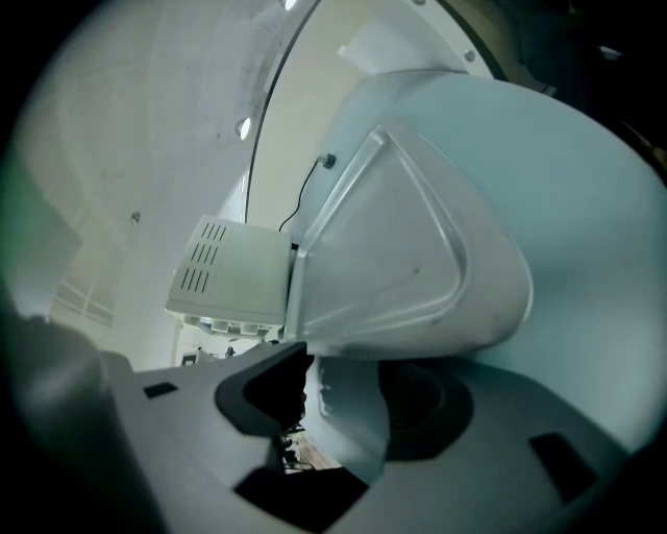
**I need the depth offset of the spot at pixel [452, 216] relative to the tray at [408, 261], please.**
-2.3 centimetres

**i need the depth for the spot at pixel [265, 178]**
62.9 centimetres

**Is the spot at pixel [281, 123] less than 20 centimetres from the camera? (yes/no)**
no

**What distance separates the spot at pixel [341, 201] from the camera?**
23.3 centimetres

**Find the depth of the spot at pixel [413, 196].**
11.2 centimetres

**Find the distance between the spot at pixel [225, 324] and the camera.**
26.8 centimetres

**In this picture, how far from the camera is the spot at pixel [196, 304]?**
23.7 centimetres

